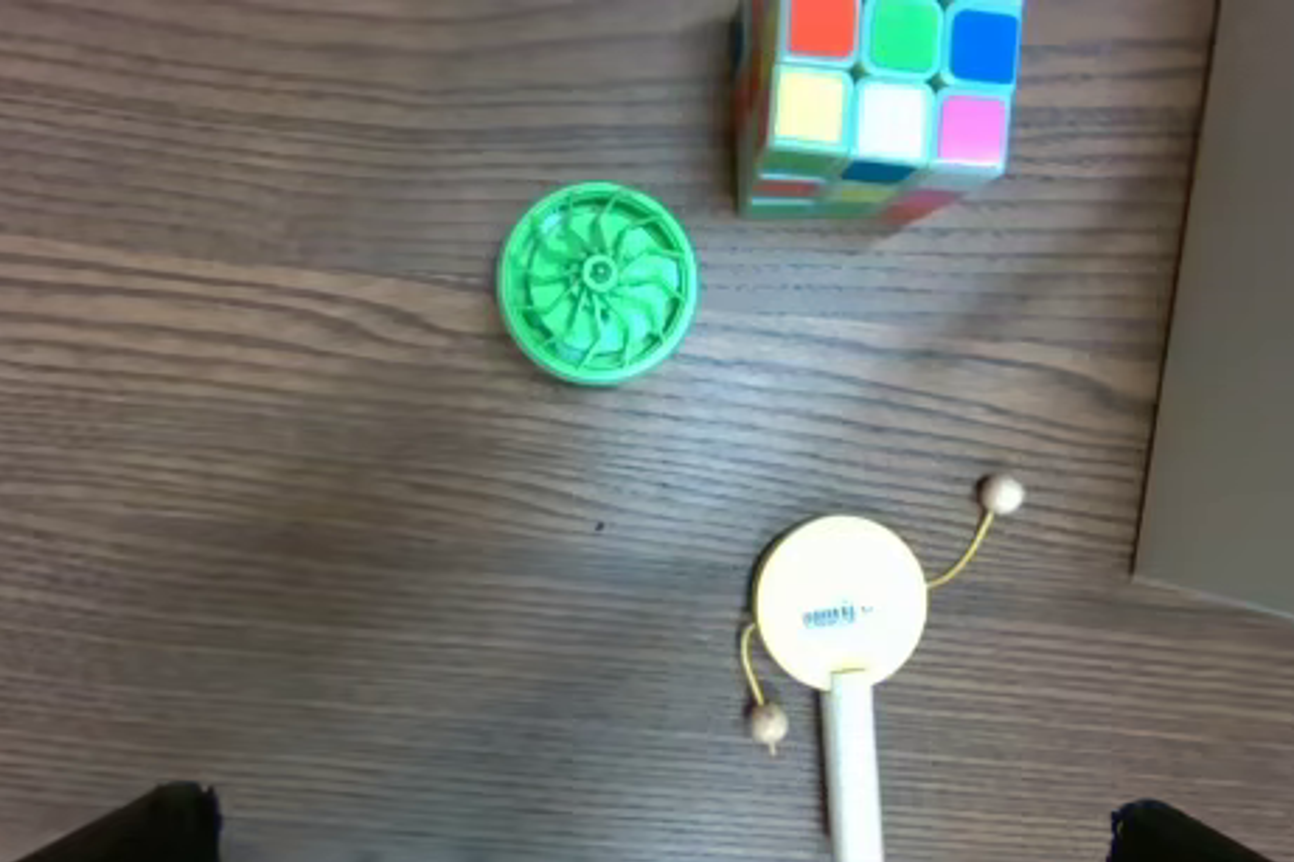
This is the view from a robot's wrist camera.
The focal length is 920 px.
object width the green disc: 5 centimetres
farther from camera (the white handle vs the colour cube): the white handle
